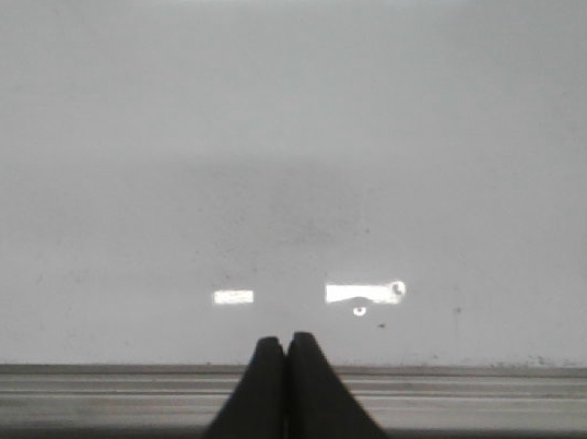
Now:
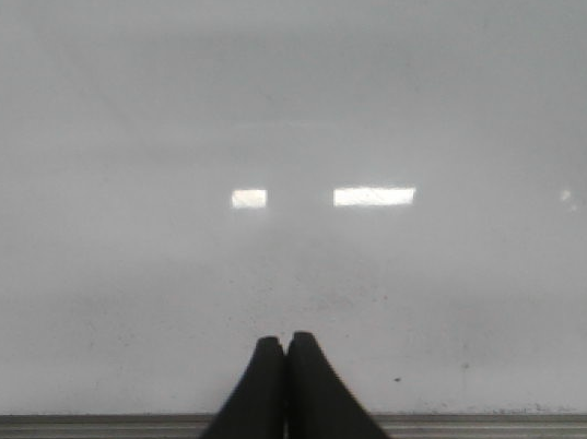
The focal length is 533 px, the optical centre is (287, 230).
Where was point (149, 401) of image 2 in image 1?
[98, 350]
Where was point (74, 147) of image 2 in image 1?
[41, 75]
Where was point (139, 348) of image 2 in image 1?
[92, 293]
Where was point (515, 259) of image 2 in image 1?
[506, 197]
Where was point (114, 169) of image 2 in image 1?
[80, 98]
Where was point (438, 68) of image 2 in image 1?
[419, 3]
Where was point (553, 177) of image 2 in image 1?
[541, 112]
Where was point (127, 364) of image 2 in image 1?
[77, 310]
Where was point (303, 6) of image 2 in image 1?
out of view
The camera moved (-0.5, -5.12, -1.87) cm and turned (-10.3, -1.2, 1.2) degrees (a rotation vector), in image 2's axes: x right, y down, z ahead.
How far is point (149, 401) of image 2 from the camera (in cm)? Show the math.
Match in image 1: (98, 350)
Lens distortion: small
Without the rotation = (98, 350) rotated by (10.3, 1.2, -1.2) degrees = (116, 255)
Parallax in y = 255 - 401 = -146 px
Pixels from centre = 255 - 230 = 25 px
Depth = (focal length · move down - pixels from centre · move ahead) / parallax = (533 · (-5.12) - 25 · (-1.87)) / (-146) = (-2728.96 - (-46.75)) / (-146) = -2682.21 / (-146) = 18.4 cm
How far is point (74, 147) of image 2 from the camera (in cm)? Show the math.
Match in image 1: (41, 75)
Lens distortion: small
Without the rotation = (41, 75) rotated by (10.3, 1.2, -1.2) degrees = (33, -28)
Parallax in y = -28 - 147 = -175 px
Pixels from centre = -28 - 230 = -258 px
Depth = (focal length · move down - pixels from centre · move ahead) / parallax = (533 · (-5.12) - (-258) · (-1.87)) / (-175) = (-2728.96 - 482.46) / (-175) = -3211.42 / (-175) = 18.4 cm
